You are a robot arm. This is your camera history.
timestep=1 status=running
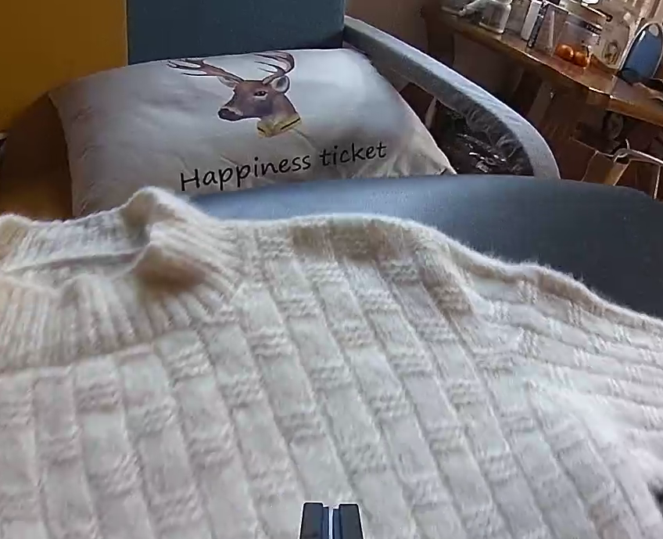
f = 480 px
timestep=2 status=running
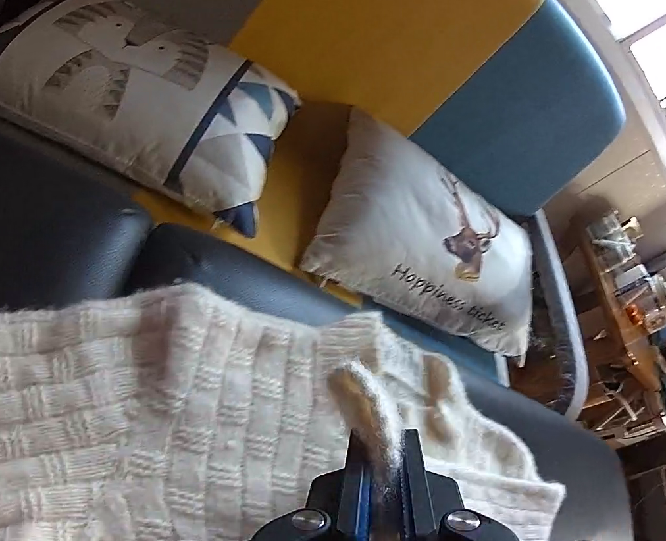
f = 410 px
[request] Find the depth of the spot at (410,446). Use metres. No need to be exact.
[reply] 0.10 m
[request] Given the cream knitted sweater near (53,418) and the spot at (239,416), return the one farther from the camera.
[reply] the spot at (239,416)
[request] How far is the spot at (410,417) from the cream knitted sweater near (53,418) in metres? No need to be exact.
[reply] 0.25 m
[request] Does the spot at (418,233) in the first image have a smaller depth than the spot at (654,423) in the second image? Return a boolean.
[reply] true
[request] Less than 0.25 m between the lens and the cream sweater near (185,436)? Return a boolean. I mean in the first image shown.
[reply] true
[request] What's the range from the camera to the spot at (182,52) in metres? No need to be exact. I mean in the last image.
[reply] 0.49 m
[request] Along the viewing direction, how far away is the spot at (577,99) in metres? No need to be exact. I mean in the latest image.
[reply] 0.68 m
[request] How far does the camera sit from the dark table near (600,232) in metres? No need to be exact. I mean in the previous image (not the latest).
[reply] 0.32 m
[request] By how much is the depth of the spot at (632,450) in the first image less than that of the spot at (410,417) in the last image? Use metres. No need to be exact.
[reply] 0.12 m
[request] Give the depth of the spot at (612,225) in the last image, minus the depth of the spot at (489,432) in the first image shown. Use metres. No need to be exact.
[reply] 0.92 m
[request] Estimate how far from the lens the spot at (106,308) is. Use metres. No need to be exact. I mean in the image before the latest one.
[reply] 0.18 m
